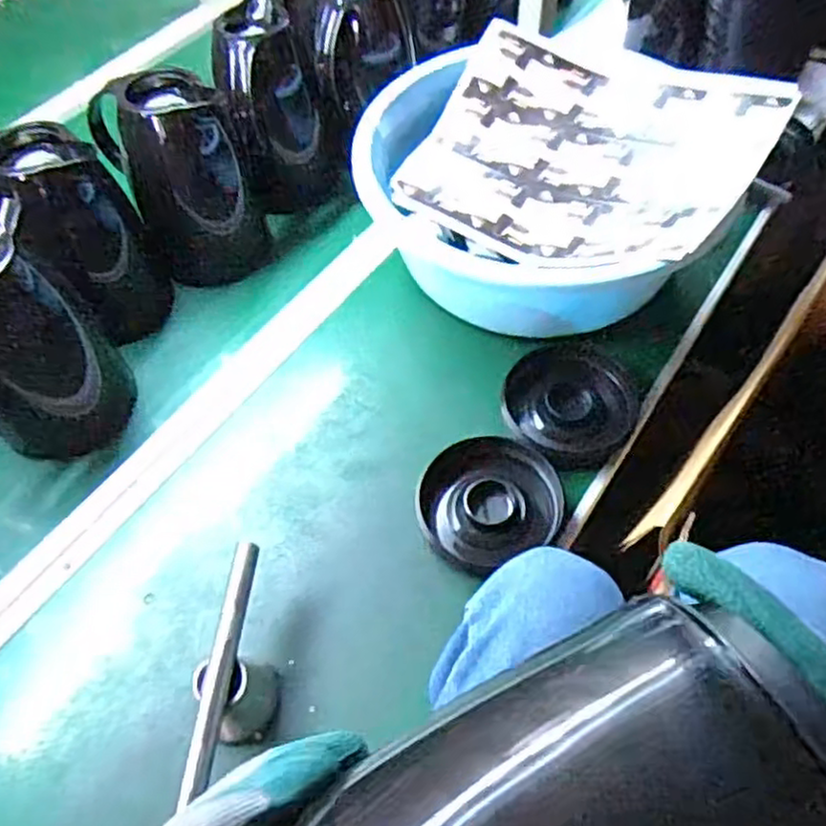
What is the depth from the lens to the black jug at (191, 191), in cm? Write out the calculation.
Opposite edges: (131, 74), (248, 275)
Actual size parallel to the image plane ≈ 24.6 cm
Apparent size = sqrt((248 - 131)^2 + (275 - 74)^2) = 233 px
Focal length ≈ 710 px
Depth = focal length * actual size / apparent size = 710 * 24.6 / 233 = 75.0 cm
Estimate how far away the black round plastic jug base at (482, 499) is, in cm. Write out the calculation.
Opposite edges: (415, 507), (565, 507)
Actual size parallel to the image plane ≈ 12.9 cm
Apparent size = 565 - 415 = 150 px
Depth = focal length * actual size / apparent size = 710 * 12.9 / 150 = 61.1 cm
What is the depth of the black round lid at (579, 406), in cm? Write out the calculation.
Opposite edges: (502, 406), (640, 406)
Actual size parallel to the image plane ≈ 12.9 cm
Apparent size = 640 - 502 = 138 px
Depth = focal length * actual size / apparent size = 710 * 12.9 / 138 = 66.4 cm
